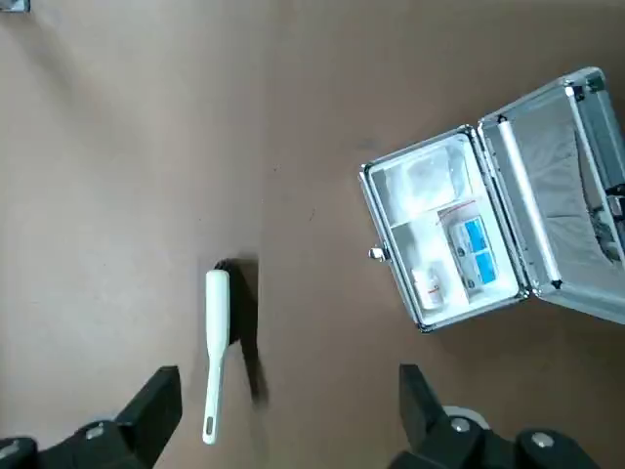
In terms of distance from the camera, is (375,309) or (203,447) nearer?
(375,309)

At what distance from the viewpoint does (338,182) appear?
62.8 cm

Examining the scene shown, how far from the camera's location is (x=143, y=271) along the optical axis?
0.669 metres

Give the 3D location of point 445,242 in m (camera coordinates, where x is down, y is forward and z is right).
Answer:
(0.009, 0.540, 0.189)

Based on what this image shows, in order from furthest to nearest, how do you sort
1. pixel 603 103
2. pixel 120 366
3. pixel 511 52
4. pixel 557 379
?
pixel 120 366 > pixel 557 379 > pixel 511 52 > pixel 603 103

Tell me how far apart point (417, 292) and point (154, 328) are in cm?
46.3

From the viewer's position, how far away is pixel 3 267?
0.687 meters

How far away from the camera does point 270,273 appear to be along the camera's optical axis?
0.652 m

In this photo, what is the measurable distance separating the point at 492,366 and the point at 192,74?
706mm

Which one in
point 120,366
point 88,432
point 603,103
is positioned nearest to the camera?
point 88,432

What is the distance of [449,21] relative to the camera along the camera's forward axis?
1.939 ft

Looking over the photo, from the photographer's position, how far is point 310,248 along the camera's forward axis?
2.108ft

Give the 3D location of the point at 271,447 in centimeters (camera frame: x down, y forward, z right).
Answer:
(38.4, 68.4, -7.6)

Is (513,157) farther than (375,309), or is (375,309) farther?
(375,309)

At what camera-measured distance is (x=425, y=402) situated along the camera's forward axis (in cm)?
11.0

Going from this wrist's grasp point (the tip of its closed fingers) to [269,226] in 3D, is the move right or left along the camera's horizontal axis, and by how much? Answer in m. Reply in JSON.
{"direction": "left", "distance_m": 0.067}

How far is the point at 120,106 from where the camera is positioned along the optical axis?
0.642 meters

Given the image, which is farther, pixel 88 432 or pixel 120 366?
pixel 120 366

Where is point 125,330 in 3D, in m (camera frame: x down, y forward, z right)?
(0.172, 0.682, -0.342)

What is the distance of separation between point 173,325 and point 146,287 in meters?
0.083

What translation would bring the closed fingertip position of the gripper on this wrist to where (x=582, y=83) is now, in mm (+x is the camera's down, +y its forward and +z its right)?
(-192, 182, 250)

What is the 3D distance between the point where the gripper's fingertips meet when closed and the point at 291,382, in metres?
0.553

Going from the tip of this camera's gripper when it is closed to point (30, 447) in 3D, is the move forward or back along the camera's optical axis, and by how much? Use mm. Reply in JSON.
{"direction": "back", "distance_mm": 55}

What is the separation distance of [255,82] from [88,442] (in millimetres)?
612

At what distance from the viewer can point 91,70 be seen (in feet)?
2.100

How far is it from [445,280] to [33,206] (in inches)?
28.07

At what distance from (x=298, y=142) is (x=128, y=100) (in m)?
0.301
